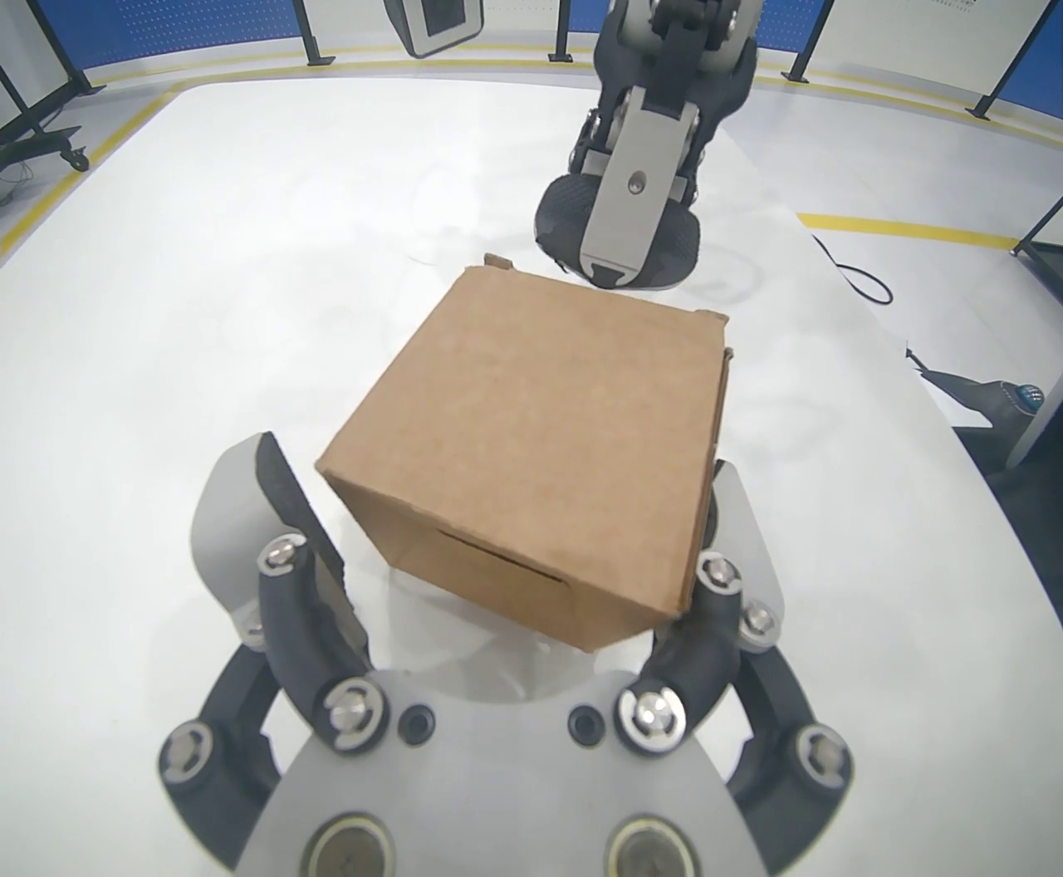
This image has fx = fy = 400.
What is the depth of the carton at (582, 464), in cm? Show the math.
Physical size ≈ 8.5 cm
Edge pixels: (357, 407), (709, 497)
Size in the image = sqrt((709 - 357)^2 + (497 - 407)^2) = 363 px
Depth = focal length * physical size / size in the image = 400 * 8.5 / 363 = 9.4 cm
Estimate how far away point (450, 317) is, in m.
0.118
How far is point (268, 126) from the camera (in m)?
0.352
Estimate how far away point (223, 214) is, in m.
0.275
